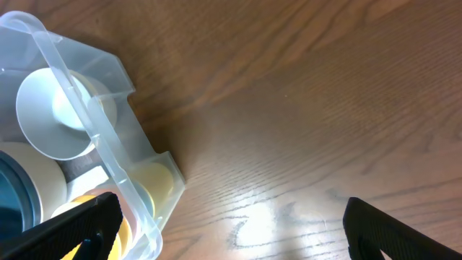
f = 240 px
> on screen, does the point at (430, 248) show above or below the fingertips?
Below.
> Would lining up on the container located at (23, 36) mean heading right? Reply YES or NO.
NO.
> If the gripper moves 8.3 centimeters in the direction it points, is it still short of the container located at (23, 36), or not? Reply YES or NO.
YES.
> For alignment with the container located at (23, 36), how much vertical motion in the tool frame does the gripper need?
5.8 centimeters up.
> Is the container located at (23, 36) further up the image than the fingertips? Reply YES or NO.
YES.
